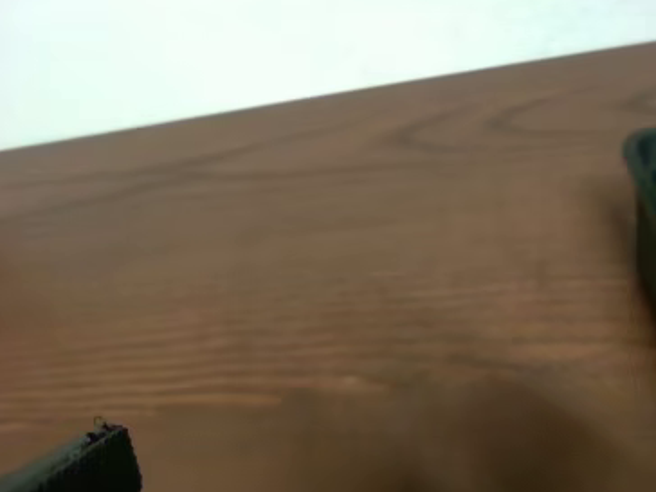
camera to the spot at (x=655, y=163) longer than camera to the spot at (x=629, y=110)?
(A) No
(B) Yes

(A) No

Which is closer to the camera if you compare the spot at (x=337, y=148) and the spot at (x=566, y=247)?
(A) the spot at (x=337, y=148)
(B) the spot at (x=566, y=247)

(B) the spot at (x=566, y=247)

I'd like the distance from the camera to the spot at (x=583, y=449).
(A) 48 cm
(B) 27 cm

(B) 27 cm

